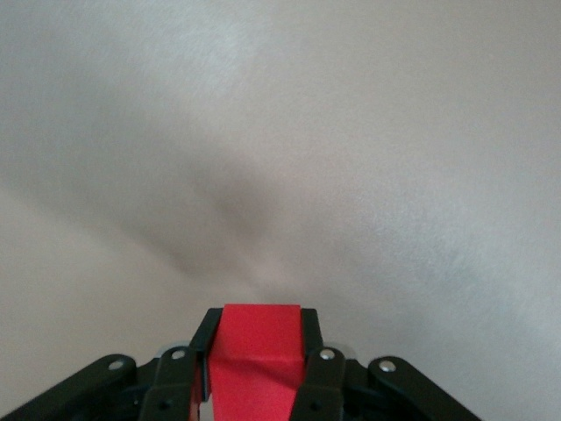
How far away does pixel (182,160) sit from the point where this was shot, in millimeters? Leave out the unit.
200
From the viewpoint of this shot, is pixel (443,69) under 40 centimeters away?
yes
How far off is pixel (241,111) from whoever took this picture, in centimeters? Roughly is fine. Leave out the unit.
19
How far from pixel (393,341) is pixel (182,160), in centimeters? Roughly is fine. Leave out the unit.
18
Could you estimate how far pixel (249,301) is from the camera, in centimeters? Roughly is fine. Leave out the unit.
22
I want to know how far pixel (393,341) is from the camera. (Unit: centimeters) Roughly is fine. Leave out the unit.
23
